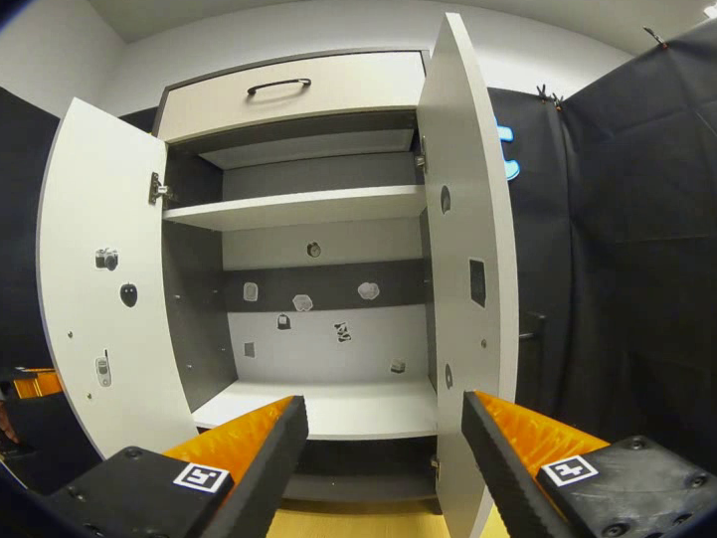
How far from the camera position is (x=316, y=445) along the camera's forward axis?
689mm

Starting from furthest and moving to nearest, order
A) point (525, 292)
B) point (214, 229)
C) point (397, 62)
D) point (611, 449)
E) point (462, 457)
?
point (525, 292)
point (214, 229)
point (397, 62)
point (462, 457)
point (611, 449)

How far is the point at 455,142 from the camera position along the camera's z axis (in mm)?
277

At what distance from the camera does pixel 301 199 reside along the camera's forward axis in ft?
1.59

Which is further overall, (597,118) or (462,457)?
(597,118)

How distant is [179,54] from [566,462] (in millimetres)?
2090

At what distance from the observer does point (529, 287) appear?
1003mm

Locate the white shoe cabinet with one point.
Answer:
[297,208]

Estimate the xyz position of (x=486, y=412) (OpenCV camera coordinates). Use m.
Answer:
(0.054, 0.071, 0.117)

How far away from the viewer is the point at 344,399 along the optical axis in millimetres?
661

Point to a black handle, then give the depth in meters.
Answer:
[253,90], 0.457 meters

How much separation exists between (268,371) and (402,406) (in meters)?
0.38

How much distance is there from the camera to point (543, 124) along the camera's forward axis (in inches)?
39.64

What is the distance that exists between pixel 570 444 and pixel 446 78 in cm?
35.3

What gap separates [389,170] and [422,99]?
0.35 m

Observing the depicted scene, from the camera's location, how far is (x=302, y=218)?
2.178 feet

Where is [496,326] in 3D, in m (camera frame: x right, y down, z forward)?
(0.101, 0.049, 0.215)

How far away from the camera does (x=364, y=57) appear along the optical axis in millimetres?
471
